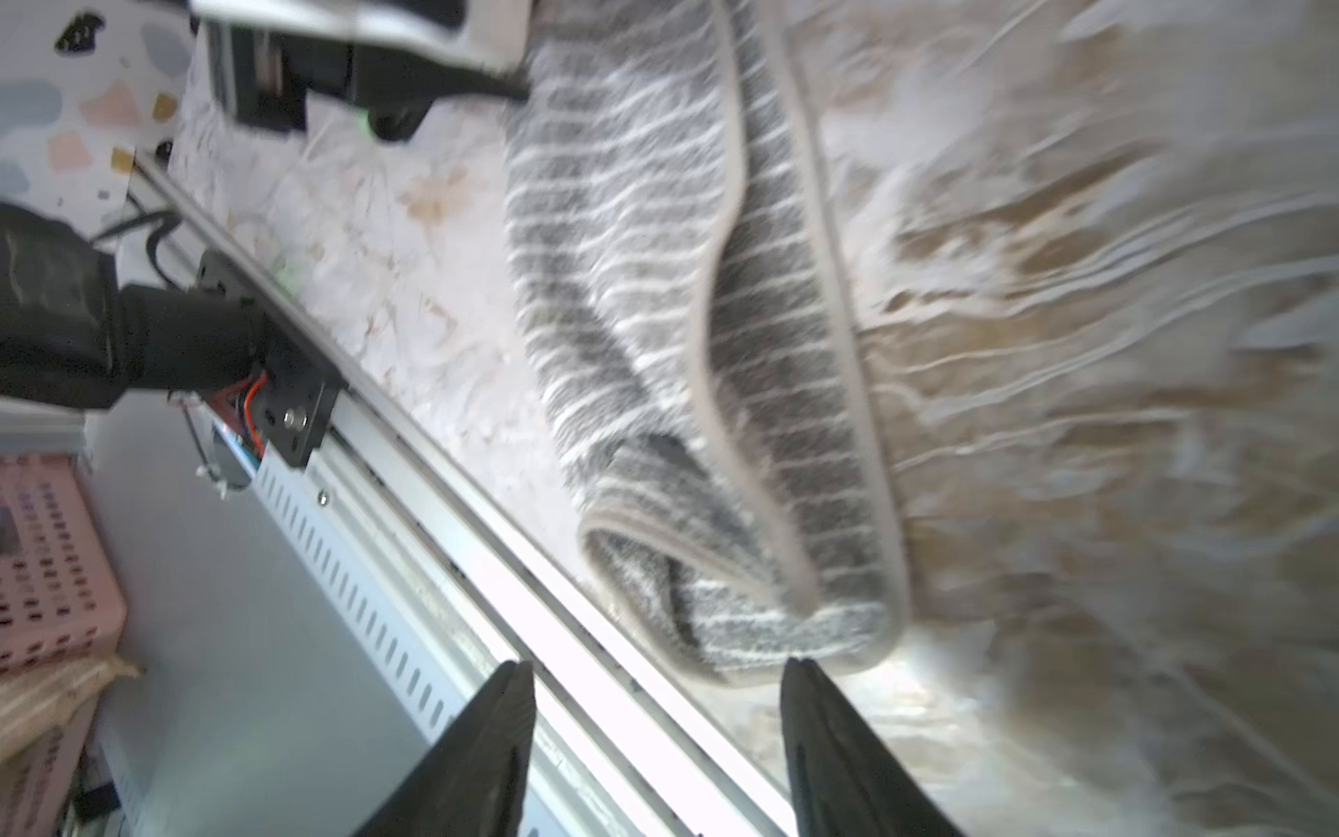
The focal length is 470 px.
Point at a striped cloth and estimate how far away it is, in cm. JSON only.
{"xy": [681, 303], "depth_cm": 17.7}
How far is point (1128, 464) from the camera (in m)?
0.129
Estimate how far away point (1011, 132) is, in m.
0.142
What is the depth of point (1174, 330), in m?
0.125
